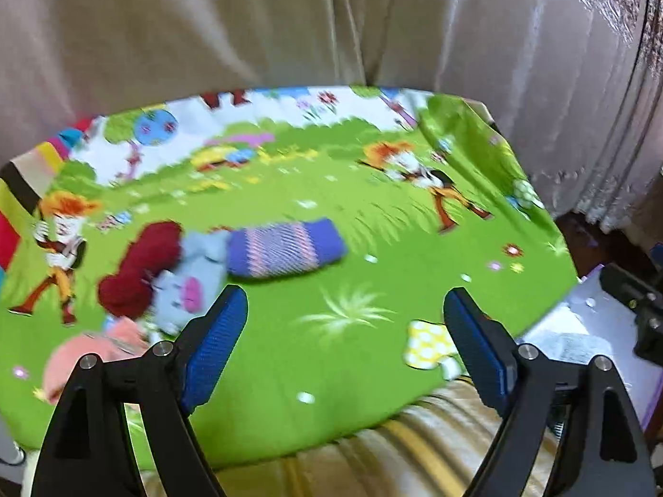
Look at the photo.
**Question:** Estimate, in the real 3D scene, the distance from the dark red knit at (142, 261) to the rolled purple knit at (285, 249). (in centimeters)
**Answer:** They're about 15 cm apart.

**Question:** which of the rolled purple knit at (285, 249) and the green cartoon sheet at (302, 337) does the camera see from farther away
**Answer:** That's the rolled purple knit.

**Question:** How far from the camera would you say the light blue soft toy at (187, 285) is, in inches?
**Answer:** It's about 10 in away.

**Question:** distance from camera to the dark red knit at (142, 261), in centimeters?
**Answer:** About 24 cm from the camera.

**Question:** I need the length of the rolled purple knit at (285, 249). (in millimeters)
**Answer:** My estimate is 127 mm.

